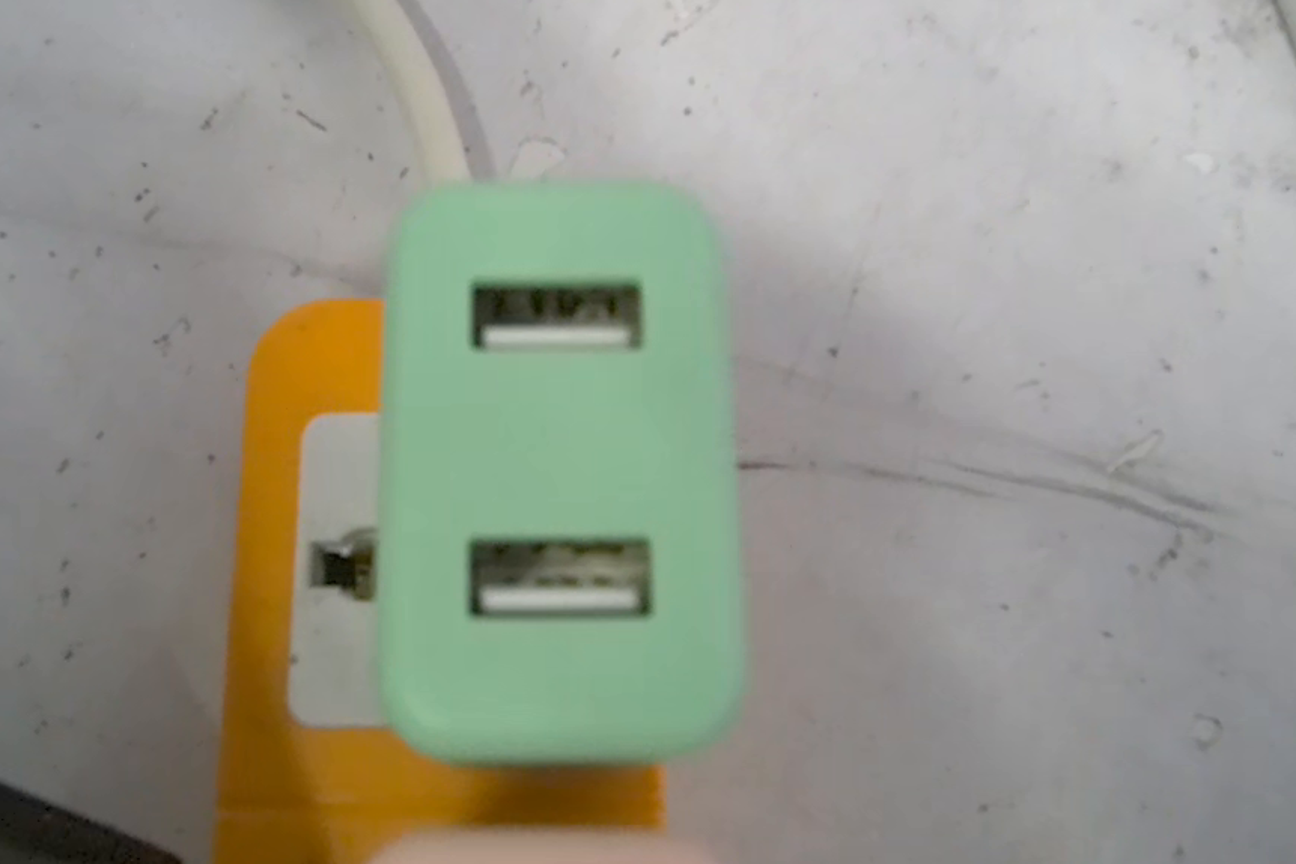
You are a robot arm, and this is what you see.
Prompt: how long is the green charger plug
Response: 39 mm

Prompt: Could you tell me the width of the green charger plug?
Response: 25 mm

